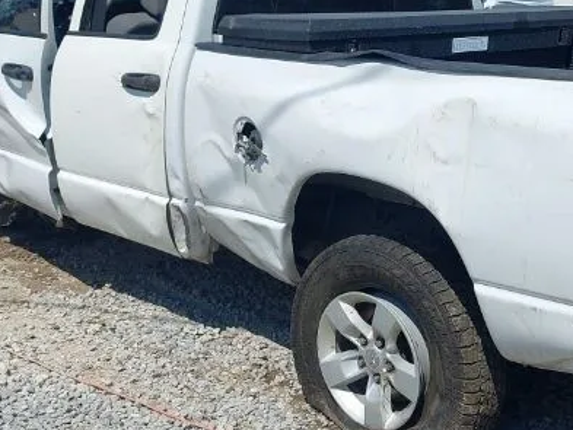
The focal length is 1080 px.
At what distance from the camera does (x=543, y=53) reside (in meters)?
5.20

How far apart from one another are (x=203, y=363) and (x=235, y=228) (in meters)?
0.81

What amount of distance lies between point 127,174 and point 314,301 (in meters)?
1.23

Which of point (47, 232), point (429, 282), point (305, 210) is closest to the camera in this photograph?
point (429, 282)

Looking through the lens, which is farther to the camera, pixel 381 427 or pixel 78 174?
pixel 78 174

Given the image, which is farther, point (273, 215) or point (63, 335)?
point (63, 335)

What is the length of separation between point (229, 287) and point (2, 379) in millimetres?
1523

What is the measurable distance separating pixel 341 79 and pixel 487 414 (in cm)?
129

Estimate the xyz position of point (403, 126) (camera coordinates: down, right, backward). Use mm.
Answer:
(-301, 394, -3625)

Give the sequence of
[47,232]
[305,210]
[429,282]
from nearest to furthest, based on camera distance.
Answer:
[429,282] → [305,210] → [47,232]

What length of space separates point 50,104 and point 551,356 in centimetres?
300

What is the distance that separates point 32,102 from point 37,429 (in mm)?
1925

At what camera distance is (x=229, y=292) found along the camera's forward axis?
19.3 feet

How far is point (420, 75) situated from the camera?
11.9 ft

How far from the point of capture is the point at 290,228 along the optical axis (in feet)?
14.0

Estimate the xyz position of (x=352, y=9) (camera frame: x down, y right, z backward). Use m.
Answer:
(-1.00, 0.32, -5.20)

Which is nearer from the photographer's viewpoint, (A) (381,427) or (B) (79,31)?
(A) (381,427)

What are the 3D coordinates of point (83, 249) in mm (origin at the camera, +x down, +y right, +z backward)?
(214, -1253, -6816)

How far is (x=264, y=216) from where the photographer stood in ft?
14.1

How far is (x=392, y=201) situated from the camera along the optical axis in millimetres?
3889

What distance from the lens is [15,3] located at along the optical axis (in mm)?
5950

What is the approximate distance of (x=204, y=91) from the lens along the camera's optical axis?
4401 mm

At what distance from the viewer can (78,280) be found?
6258 mm
